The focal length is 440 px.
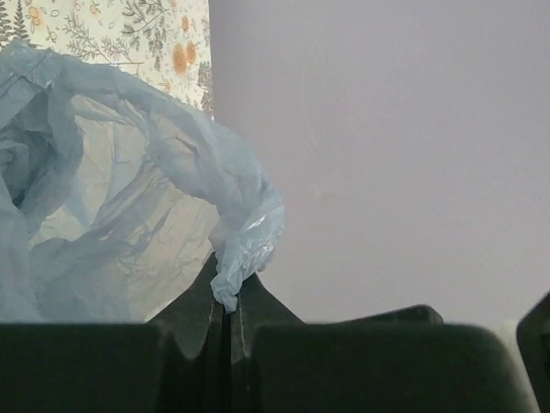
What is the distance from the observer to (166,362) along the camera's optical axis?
0.037 m

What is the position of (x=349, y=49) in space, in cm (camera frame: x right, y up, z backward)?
(11.5, 24.4, -68.3)

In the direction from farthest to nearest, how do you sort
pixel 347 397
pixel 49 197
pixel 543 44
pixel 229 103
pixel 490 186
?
pixel 229 103 → pixel 490 186 → pixel 543 44 → pixel 49 197 → pixel 347 397

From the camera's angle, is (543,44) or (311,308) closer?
(543,44)

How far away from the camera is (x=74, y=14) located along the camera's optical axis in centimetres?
35.8

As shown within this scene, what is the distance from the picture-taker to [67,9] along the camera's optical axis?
1.150 ft

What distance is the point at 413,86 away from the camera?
677 mm

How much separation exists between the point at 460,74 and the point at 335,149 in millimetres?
212

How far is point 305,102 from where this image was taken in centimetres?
71.8

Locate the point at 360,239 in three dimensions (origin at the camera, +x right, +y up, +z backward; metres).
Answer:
(0.144, -0.056, -0.756)

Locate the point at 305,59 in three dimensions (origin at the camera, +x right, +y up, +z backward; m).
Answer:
(0.047, 0.237, -0.701)

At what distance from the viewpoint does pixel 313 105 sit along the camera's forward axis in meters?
0.717

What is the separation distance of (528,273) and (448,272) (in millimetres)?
113

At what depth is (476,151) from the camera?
67.9 cm

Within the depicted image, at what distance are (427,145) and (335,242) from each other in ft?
0.715

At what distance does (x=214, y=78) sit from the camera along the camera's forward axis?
29.06 inches

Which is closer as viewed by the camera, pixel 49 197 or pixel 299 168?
pixel 49 197

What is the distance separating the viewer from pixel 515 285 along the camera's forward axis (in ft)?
2.352

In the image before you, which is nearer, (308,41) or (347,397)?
(347,397)

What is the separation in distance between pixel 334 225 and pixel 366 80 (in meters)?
0.244

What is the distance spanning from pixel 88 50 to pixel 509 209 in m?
0.626

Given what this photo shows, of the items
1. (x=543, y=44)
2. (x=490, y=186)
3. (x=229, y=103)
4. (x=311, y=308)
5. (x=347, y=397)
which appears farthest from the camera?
(x=311, y=308)

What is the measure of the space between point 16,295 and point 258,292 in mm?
109
